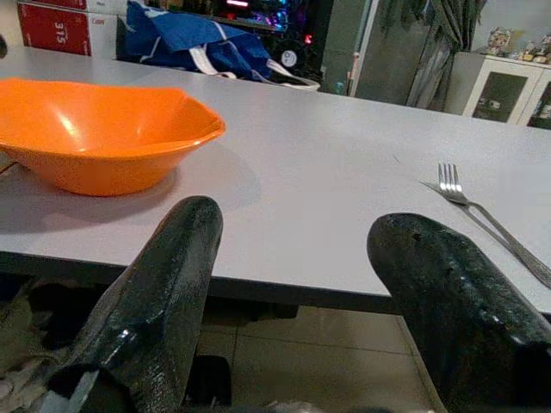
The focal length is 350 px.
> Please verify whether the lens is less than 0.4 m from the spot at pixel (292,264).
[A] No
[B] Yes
B
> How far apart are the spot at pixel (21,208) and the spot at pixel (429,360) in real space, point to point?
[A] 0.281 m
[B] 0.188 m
A
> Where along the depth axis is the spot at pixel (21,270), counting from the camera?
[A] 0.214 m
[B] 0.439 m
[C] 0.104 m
A
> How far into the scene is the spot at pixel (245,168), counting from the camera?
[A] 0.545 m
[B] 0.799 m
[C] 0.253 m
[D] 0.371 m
D
